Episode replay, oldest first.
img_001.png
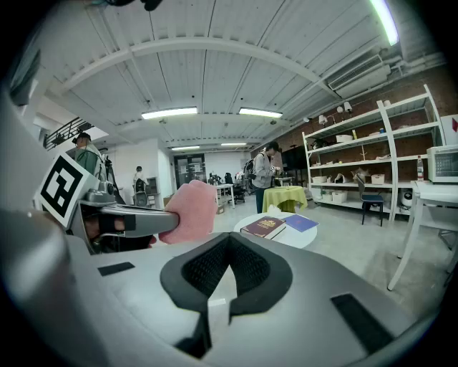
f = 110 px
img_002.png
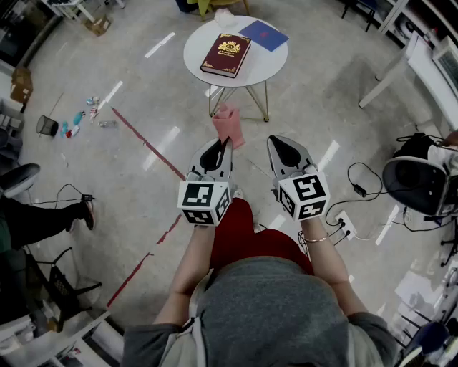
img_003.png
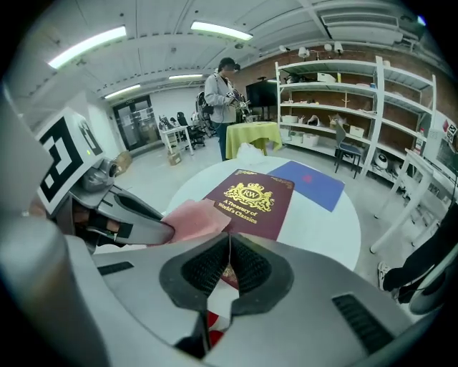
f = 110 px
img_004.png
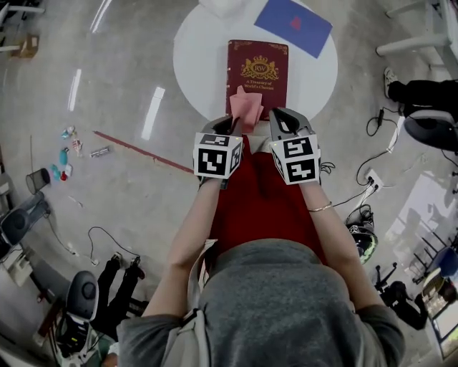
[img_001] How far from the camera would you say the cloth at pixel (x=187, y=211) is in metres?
0.16
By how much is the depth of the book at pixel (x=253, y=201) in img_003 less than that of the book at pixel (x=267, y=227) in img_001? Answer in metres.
0.34
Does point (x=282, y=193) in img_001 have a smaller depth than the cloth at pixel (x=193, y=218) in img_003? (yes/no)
no
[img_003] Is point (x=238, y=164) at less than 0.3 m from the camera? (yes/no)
no
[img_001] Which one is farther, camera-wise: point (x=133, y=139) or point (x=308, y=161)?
point (x=133, y=139)
